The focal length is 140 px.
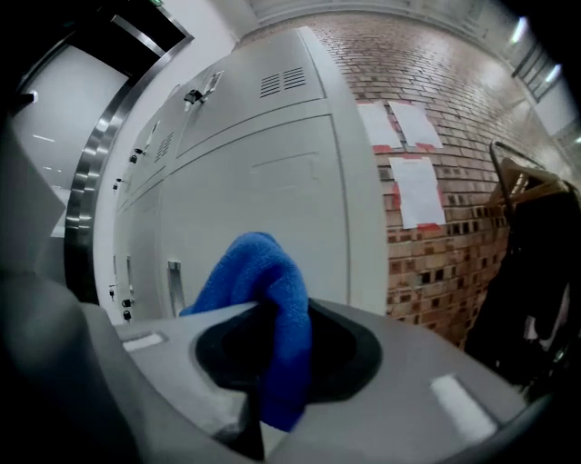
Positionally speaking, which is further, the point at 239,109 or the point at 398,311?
the point at 398,311

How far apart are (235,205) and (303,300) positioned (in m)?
0.111

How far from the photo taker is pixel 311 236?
0.367ft

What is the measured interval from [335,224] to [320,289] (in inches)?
2.14

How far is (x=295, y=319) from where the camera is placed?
7.9cm

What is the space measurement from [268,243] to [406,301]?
620mm

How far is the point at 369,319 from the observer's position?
62mm

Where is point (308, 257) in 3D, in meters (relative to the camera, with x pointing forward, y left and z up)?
(0.111, -0.015, -0.021)

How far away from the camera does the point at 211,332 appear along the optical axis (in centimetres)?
4.8

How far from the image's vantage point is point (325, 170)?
0.367 ft

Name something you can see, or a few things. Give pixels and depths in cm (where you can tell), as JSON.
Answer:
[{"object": "cloth", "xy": [263, 300], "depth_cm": 8.9}, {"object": "brick wall", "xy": [435, 181]}, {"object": "pale door", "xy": [272, 207], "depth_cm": 12.4}]

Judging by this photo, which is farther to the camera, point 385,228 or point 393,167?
point 393,167

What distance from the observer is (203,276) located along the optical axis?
0.144 m

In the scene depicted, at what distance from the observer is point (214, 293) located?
9.0 centimetres

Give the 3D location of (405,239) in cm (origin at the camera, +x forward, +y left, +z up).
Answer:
(42.9, -43.1, -2.8)

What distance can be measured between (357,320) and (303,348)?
0.041m

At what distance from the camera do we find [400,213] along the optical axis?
17.25 inches

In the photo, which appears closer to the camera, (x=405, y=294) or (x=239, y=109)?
(x=239, y=109)
